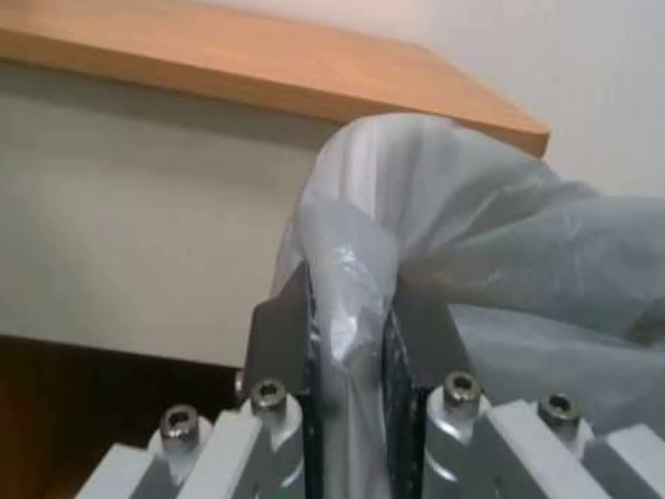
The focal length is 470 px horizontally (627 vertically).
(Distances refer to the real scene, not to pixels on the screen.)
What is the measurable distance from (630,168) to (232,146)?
62.5 centimetres

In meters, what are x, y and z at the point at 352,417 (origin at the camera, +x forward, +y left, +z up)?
(0.113, -0.005, -0.030)

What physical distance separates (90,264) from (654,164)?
73.6cm

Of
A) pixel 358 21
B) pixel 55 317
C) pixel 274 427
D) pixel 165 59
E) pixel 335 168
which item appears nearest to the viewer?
pixel 274 427

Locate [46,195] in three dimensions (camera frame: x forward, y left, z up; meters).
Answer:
(0.297, 0.187, 0.026)

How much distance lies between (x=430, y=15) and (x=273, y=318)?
1.788 ft

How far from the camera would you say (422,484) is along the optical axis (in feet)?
0.344

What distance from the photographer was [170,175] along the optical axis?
301 mm

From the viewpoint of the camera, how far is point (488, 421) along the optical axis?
0.086 metres

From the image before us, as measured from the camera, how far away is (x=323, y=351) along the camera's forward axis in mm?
117

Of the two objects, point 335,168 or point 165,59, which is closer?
point 335,168

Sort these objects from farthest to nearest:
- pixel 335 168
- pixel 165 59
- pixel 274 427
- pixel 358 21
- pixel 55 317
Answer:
pixel 358 21
pixel 55 317
pixel 165 59
pixel 335 168
pixel 274 427

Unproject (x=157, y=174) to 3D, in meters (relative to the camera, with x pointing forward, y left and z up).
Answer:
(0.300, 0.113, 0.036)

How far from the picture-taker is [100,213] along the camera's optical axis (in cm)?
30.4

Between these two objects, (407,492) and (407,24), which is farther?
(407,24)

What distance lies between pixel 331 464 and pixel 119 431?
0.546 metres

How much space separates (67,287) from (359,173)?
0.261 metres

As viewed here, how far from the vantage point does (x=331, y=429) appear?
113 millimetres

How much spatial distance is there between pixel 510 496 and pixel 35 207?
1.042 feet

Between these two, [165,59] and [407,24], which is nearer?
[165,59]

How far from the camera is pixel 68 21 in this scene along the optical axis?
30.3 cm

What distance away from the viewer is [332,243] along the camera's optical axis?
131mm

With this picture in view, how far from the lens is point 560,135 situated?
2.181 ft
